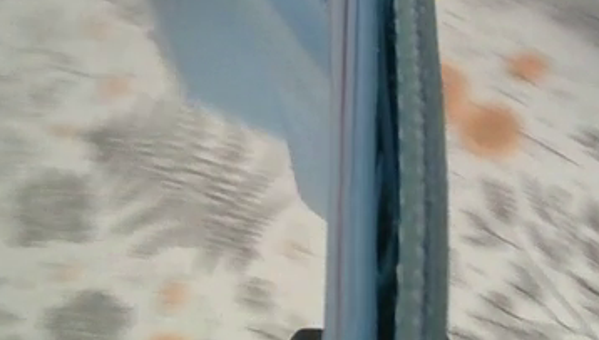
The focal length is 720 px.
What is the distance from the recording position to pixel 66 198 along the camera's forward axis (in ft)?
1.486

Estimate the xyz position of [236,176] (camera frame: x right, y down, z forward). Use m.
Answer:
(-0.033, 0.003, 0.402)

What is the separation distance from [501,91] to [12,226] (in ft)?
1.009

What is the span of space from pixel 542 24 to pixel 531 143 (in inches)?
2.63

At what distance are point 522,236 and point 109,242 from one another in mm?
233

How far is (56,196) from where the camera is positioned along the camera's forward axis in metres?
0.457

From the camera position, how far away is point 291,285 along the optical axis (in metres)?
0.363

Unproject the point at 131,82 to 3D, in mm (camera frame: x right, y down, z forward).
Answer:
(-106, -56, 467)

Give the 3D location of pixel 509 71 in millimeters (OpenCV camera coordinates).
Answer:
(106, -50, 352)

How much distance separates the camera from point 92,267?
42.3 cm

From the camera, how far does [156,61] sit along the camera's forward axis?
466mm

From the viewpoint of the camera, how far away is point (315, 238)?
366mm

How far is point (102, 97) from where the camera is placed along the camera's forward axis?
0.474 metres

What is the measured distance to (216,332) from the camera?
1.217ft

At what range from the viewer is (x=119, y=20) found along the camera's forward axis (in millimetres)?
497
